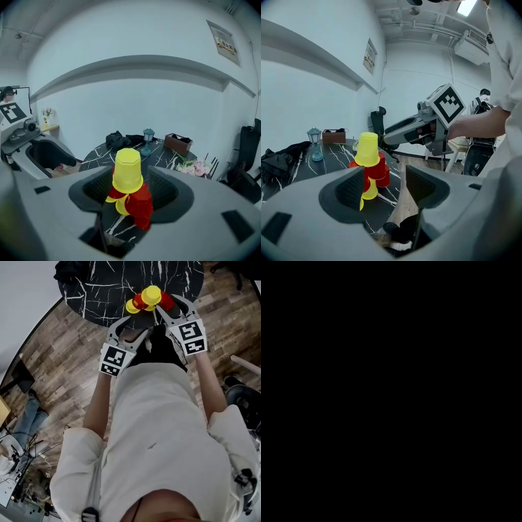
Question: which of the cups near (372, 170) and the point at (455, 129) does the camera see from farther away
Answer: It would be the cups near (372, 170).

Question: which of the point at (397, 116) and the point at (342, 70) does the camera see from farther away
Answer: It would be the point at (397, 116).

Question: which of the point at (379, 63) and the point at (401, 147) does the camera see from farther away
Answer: It would be the point at (401, 147).

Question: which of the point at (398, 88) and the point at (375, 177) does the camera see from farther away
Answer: It would be the point at (398, 88).

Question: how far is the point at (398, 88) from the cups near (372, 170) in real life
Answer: They're about 1.824 metres apart.

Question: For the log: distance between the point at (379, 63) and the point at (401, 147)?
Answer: Best guess: 2.039 metres.

